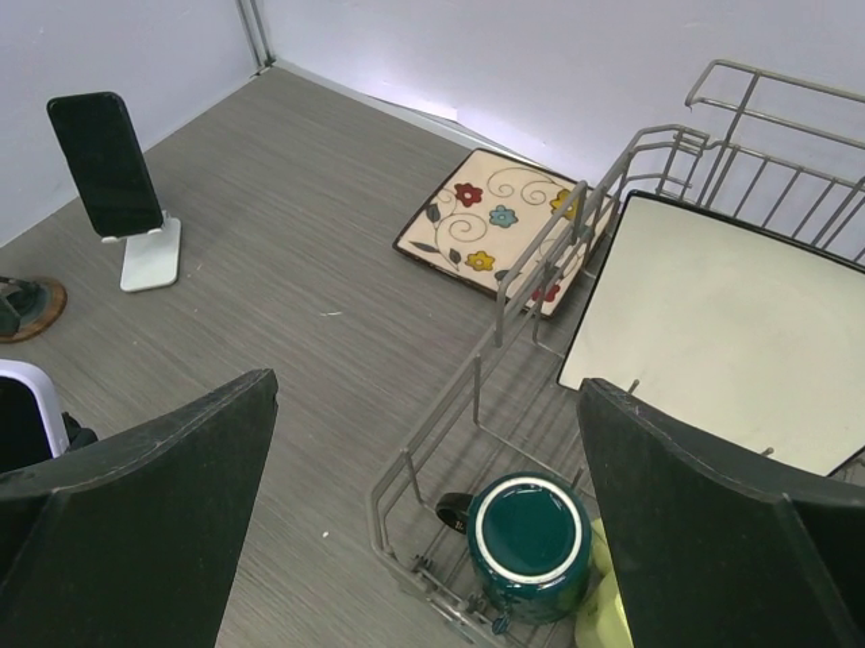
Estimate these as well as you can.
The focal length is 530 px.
* **grip width for the slim rectangular phone at (91,122):** 77 mm.
* **dist the slim rectangular phone at (91,122) to the dish rack at (500,419):** 526 mm.
